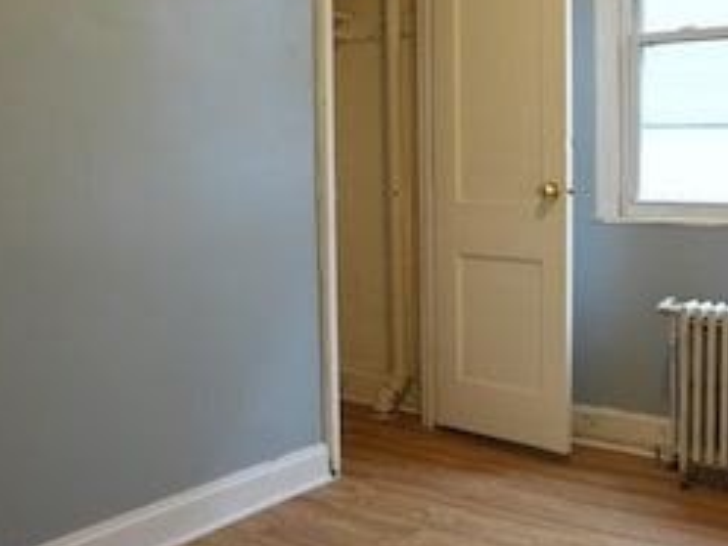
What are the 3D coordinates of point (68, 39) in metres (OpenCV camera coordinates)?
(-0.78, -0.63, 2.46)

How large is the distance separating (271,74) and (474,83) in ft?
2.90

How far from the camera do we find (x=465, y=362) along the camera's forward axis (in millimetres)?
3683

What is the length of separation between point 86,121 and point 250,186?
612 mm

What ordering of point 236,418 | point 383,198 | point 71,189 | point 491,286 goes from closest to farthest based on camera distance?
point 71,189
point 236,418
point 491,286
point 383,198

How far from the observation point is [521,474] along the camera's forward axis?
329 centimetres

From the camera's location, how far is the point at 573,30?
3423 millimetres

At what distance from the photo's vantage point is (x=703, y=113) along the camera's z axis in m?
3.19

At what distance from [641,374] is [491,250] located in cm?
75

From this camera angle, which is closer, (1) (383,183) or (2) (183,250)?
(2) (183,250)

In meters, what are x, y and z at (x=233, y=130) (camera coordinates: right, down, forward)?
(-0.41, -0.46, 2.90)

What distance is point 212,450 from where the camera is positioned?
9.61ft

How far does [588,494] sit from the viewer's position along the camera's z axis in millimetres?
3059

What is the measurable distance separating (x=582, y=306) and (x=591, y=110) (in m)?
0.79

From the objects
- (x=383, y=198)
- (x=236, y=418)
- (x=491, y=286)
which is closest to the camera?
(x=236, y=418)

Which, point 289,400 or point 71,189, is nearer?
point 71,189

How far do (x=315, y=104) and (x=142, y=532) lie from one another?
4.85 ft

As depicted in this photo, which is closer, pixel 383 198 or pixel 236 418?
pixel 236 418

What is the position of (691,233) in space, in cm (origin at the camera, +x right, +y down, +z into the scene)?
(122, -15, 323)

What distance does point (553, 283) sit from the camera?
3318 millimetres

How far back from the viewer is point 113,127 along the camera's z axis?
258cm

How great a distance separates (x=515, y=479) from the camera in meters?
3.23

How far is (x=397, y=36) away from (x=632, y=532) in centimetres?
231
